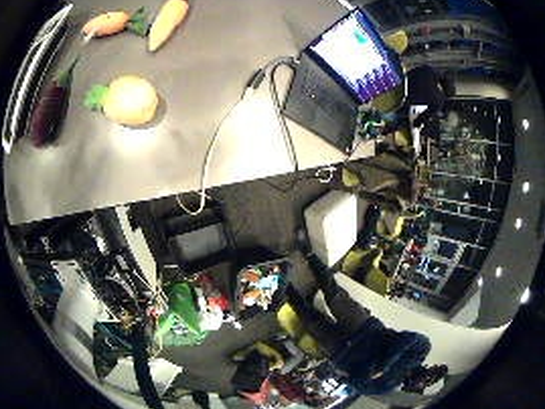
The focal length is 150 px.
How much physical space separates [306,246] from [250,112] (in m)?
1.335

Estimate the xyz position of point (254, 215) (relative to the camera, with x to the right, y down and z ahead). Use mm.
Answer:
(-139, 88, 1178)

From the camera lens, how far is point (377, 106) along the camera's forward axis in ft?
2.851

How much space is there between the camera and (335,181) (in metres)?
1.612

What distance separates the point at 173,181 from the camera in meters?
0.282

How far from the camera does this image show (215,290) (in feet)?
3.627

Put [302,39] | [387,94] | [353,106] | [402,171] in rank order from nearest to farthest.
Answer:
1. [302,39]
2. [353,106]
3. [387,94]
4. [402,171]

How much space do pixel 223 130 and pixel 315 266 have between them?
3.950ft

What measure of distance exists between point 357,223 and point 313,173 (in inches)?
55.12

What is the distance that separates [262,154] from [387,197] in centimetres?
141.0

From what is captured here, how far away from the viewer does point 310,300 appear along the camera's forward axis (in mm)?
1994

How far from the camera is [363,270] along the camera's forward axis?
89.47 inches

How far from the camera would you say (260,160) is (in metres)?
0.376

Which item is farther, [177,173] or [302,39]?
[302,39]

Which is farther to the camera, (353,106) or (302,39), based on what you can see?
(353,106)

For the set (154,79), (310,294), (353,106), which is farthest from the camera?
(310,294)

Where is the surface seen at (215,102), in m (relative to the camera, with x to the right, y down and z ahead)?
(-0.129, -0.221, 0.277)

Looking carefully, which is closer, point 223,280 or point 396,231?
point 223,280

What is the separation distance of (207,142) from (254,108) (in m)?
0.145

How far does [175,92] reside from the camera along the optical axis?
0.225 metres

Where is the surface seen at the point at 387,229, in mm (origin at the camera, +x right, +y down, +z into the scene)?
(2124, 554, 2424)

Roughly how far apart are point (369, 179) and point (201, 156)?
4.583 feet

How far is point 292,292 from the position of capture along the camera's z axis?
1.238m
